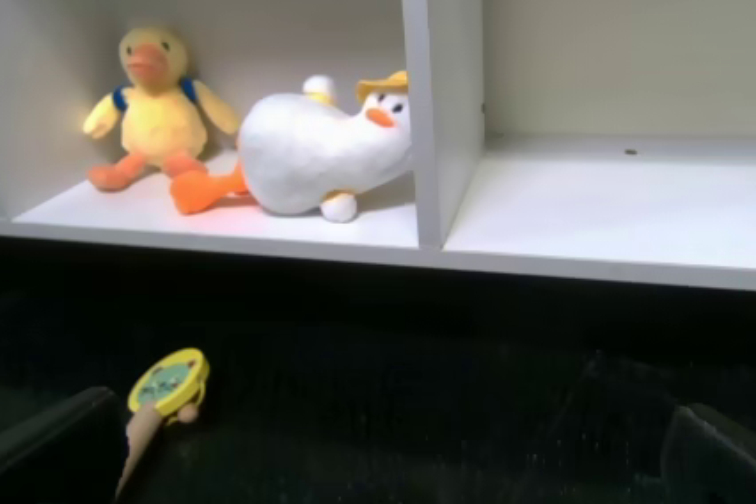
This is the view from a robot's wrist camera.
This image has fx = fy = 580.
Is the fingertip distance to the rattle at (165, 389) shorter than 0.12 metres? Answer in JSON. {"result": false}
